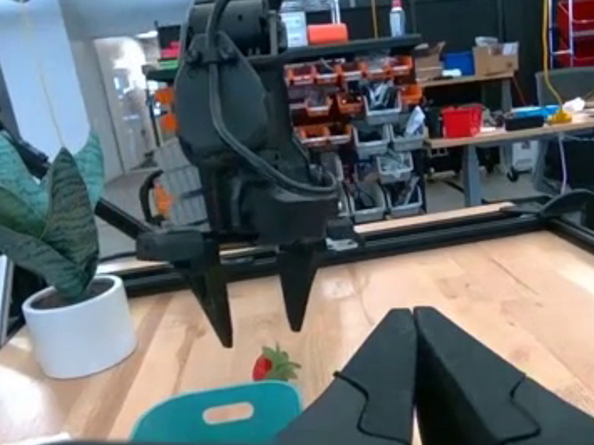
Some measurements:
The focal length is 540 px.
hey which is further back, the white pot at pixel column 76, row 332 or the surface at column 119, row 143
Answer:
the surface at column 119, row 143
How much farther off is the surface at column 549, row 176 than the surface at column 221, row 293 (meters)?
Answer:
2.61 meters
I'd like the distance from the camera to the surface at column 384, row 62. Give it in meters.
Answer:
2.40 meters
